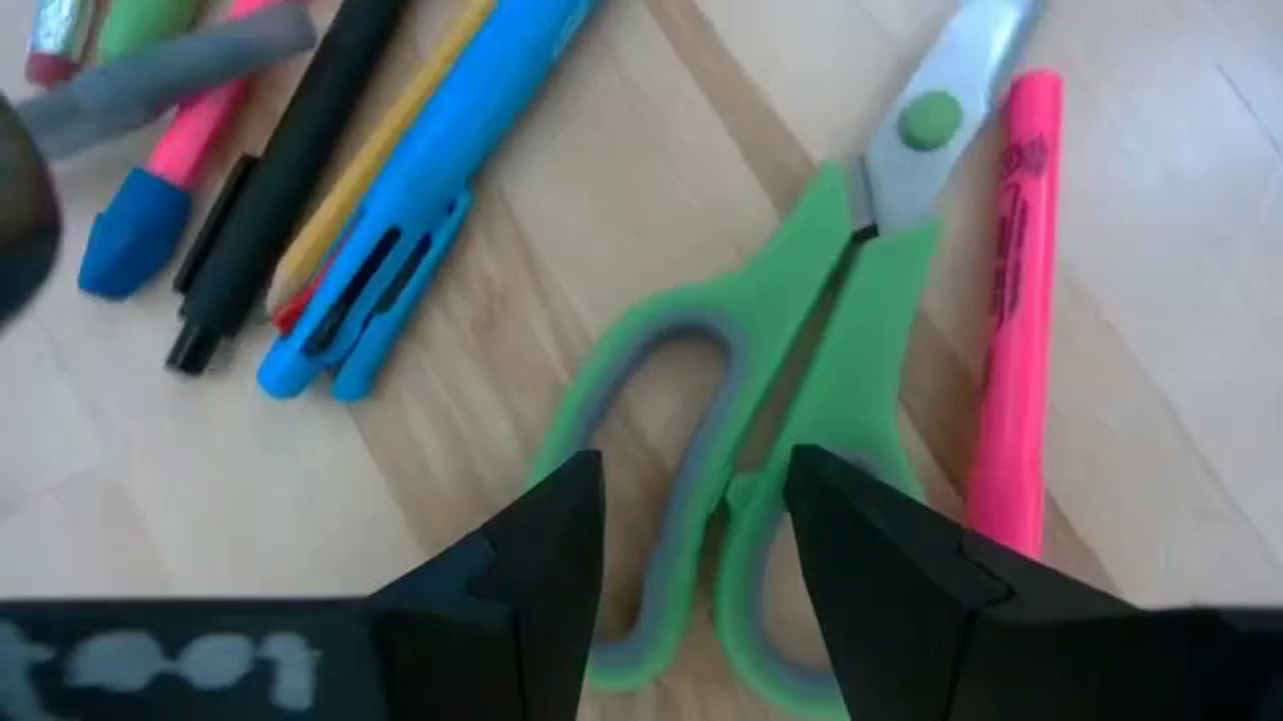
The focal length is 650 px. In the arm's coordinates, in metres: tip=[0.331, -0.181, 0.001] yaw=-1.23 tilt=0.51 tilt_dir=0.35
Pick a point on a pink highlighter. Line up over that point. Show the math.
Pink highlighter: at (141, 227)
Where the gripper would land: (704, 480)
Error right in the picture ≈ -0.103 m
Error up in the picture ≈ 0.046 m
Picture right, in the arm's axes = (cos(yaw), sin(yaw)) = (cos(-1.23), sin(-1.23)) = (0.334, -0.942)
Picture up, in the arm's axes = (-sin(yaw), cos(yaw)) = (0.942, 0.334)
Move = error right × picture right + error up × picture up = -0.103 × (0.334, -0.942) + 0.046 × (0.942, 0.334) = (0.009, 0.112) m
New position = tip + move = (0.331, -0.181) + (0.009, 0.112) = (0.340, -0.069) m
Distance to move = √(0.009² + 0.112²) = 0.112 m
Lined up to begin with (within 0.02 m)? 0.112 ≥ 0.02, so no
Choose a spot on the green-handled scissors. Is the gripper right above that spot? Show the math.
Green-handled scissors: at (863, 211)
Where the gripper would land: (704, 480)
Error right in the picture ≈ 0.030 m
Error up in the picture ≈ 0.048 m
Picture right, in the arm's axes = (cos(yaw), sin(yaw)) = (cos(-1.23), sin(-1.23)) = (0.334, -0.942)
Picture up, in the arm's axes = (-sin(yaw), cos(yaw)) = (0.942, 0.334)
Move = error right × picture right + error up × picture up = 0.030 × (0.334, -0.942) + 0.048 × (0.942, 0.334) = (0.055, -0.012) m
New position = tip + move = (0.331, -0.181) + (0.055, -0.012) = (0.386, -0.193) m
Distance to move = √(0.055² + (-0.012)²) = 0.056 m
Lined up (within 0.02 m)? 0.056 ≥ 0.02, so no
